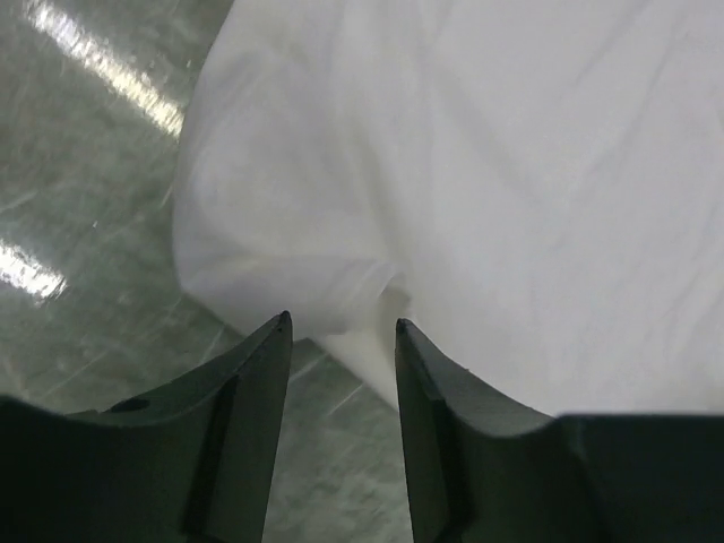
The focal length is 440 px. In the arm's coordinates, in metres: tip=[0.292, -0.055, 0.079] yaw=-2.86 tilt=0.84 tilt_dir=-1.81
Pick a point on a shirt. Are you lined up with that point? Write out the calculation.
Shirt: at (509, 170)
Going straight down, the gripper lands at: (283, 291)
Offset right in the picture ≈ 0.134 m
Offset up in the picture ≈ 0.058 m
Picture right, in the arm's axes = (cos(yaw), sin(yaw)) = (cos(-2.86), sin(-2.86)) = (-0.961, -0.278)
Picture up, in the arm's axes = (-sin(yaw), cos(yaw)) = (0.278, -0.961)
Move = offset right × picture right + offset up × picture up = 0.134 × (-0.961, -0.278) + 0.058 × (0.278, -0.961) = (-0.113, -0.093) m
Target = tip + move = (0.292, -0.055) + (-0.113, -0.093) = (0.179, -0.148) m
Distance to move = √((-0.113)² + (-0.093)²) = 0.146 m
Lined up (within 0.02 m)? 0.146 ≥ 0.02, so no
